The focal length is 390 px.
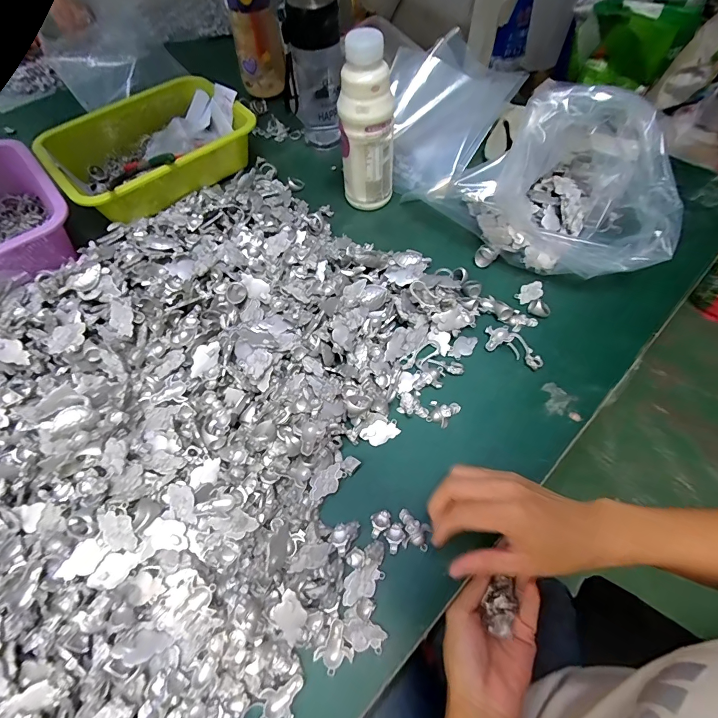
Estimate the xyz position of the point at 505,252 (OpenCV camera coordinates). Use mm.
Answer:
(187, -136, 500)

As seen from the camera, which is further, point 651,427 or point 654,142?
point 651,427

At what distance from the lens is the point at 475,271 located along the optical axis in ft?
1.643

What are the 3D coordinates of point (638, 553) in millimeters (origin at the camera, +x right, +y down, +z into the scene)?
(202, 140, 283)

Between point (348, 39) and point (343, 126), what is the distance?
8.0 centimetres

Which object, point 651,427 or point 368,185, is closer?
point 368,185

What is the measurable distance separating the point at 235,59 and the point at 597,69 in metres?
1.241

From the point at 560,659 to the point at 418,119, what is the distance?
2.272 feet

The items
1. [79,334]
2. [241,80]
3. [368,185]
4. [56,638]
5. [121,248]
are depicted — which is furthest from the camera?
[241,80]

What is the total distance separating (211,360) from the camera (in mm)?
369

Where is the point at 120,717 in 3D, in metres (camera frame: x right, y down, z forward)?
(-0.161, 0.243, 0.266)

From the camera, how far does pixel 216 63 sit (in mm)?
700

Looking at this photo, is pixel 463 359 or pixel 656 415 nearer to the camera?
pixel 463 359

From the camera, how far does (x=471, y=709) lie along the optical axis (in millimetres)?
289

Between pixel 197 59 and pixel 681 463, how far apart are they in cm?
152.4

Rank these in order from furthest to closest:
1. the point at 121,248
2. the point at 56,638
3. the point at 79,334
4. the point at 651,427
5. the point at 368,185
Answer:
the point at 651,427, the point at 368,185, the point at 121,248, the point at 79,334, the point at 56,638

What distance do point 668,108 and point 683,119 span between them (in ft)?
0.287

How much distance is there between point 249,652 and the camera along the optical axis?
29.0 centimetres

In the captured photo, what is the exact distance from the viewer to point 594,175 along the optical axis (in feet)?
1.813

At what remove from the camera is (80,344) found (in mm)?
360

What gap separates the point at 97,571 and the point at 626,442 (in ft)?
4.211

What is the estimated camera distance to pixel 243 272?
408mm

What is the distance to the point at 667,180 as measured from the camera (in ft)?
1.424
